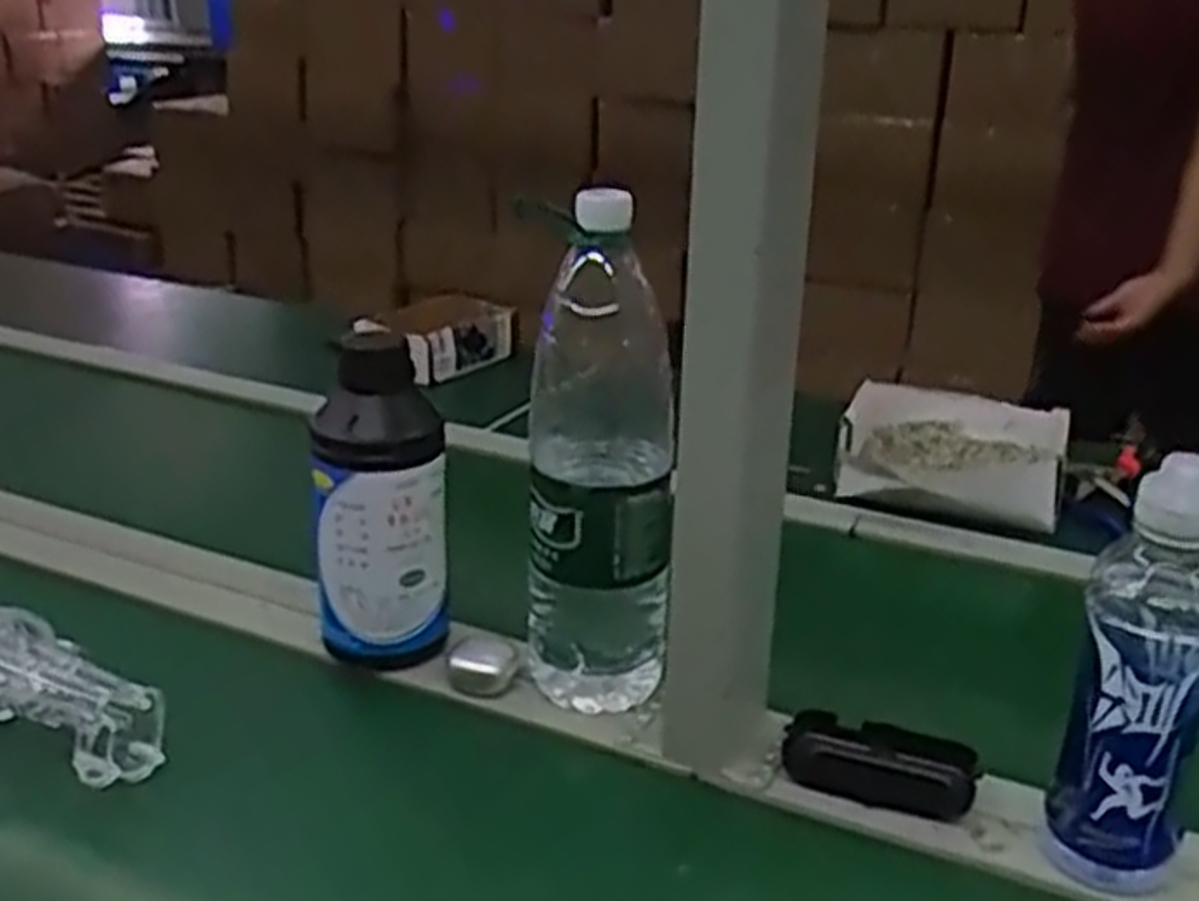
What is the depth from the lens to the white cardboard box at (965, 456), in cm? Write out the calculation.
Edge pixels: (838, 435), (1061, 471)
Physical span across the view ≈ 21.1 cm
Span in pixels = √((1061 − 838)² + (471 − 435)²) = 226 px
Focal length ≈ 1220 px
Distance from the camera = focal length × physical span / span in pixels = 1220 × 21.1 / 226 = 113.9 cm
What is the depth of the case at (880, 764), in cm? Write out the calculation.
Edge pixels: (782, 741), (976, 789)
Physical span across the view ≈ 11.9 cm
Span in pixels = √((976 − 782)² + (789 − 741)²) = 200 px
Distance from the camera = focal length × physical span / span in pixels = 1220 × 11.9 / 200 = 72.6 cm
